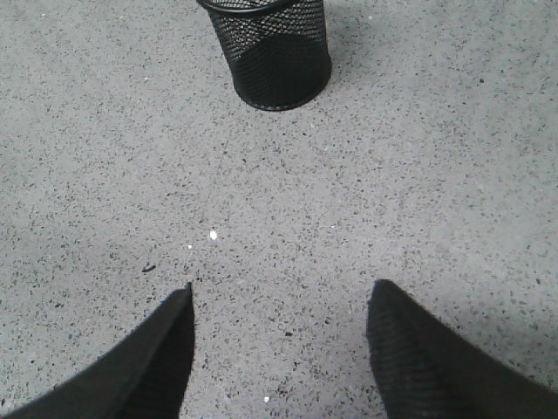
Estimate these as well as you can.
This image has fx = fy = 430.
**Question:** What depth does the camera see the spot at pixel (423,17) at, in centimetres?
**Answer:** ~35.8 cm

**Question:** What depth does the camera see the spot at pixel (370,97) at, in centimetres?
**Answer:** ~32.9 cm

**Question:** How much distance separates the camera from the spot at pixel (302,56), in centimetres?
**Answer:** ~30.6 cm

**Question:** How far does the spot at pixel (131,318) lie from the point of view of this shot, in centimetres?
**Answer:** ~27.4 cm

